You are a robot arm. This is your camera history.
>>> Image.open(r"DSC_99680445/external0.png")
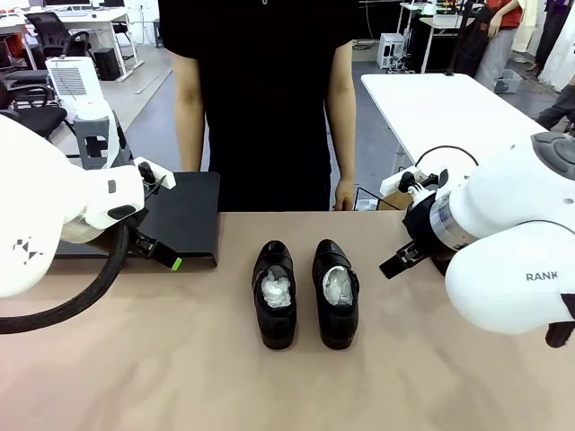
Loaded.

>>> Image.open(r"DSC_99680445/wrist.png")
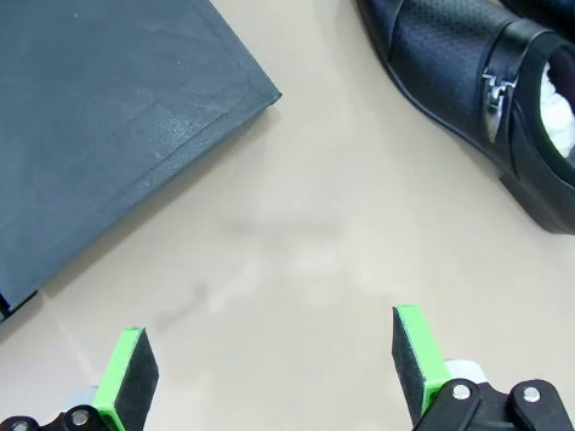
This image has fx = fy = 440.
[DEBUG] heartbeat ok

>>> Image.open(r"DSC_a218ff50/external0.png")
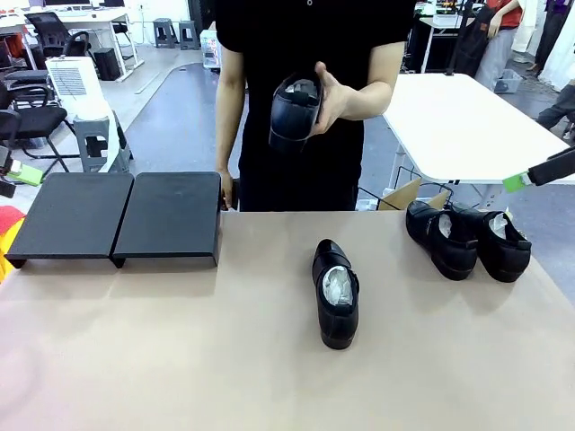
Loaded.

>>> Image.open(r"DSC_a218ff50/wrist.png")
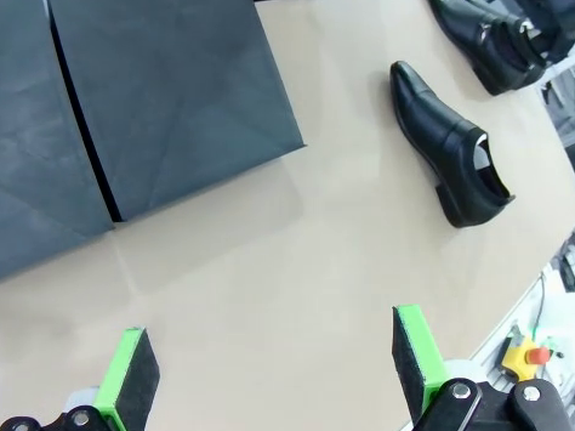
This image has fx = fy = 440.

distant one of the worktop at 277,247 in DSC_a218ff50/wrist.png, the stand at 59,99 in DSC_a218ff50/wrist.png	the worktop
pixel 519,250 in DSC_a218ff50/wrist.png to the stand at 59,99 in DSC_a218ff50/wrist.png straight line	0.736m
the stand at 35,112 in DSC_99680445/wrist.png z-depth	0.221m
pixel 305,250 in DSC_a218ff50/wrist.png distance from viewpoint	0.513m
